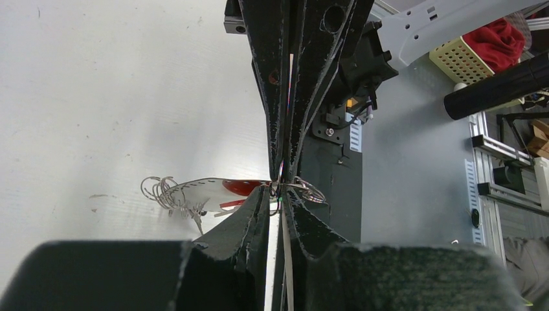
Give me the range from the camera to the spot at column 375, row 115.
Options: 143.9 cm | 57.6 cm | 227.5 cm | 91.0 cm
57.6 cm

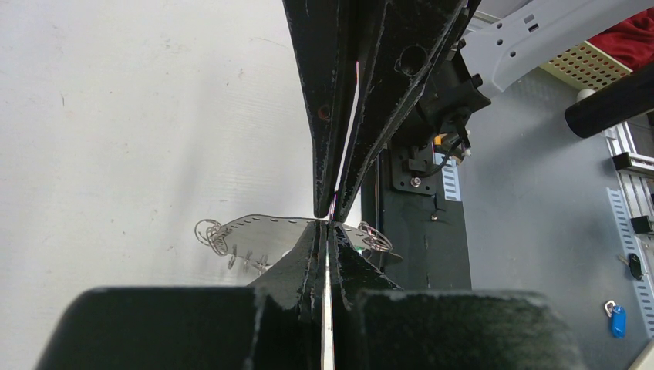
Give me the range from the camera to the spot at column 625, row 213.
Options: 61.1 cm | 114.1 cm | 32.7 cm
61.1 cm

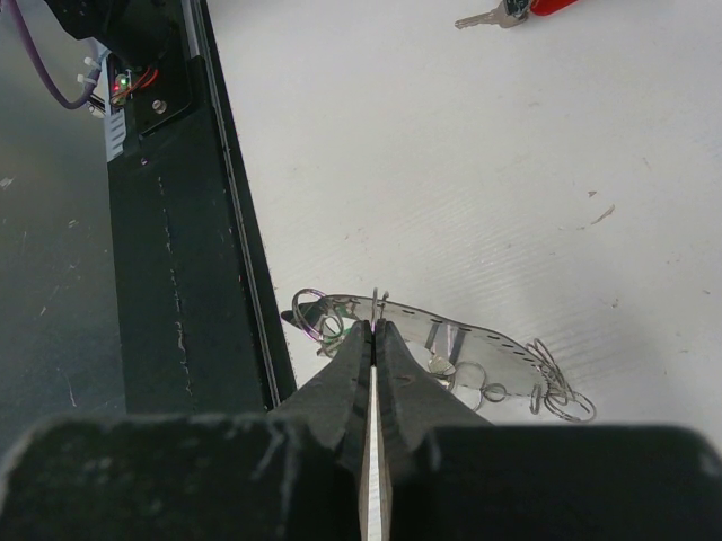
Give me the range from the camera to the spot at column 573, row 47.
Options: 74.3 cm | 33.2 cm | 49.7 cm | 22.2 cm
33.2 cm

